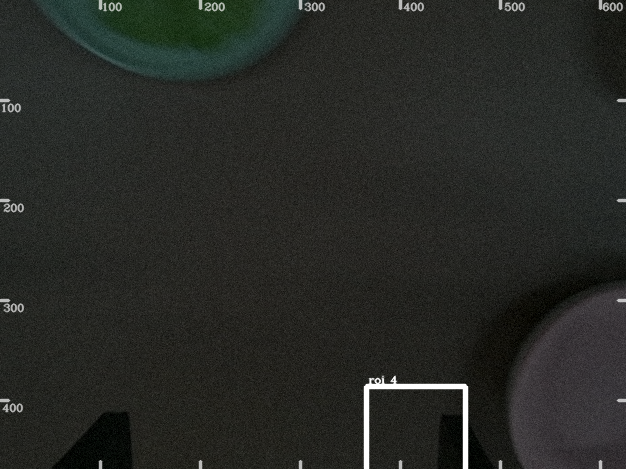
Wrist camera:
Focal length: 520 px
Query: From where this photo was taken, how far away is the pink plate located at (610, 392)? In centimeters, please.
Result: 44.9
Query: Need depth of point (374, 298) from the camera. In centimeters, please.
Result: 43.1
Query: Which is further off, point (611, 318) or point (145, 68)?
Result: point (611, 318)
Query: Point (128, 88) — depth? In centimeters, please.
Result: 38.2
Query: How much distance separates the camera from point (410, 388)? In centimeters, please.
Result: 45.0
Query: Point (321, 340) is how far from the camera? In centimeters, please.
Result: 43.3
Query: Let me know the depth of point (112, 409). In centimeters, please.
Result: 42.5
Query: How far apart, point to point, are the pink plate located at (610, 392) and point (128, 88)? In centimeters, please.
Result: 46.9
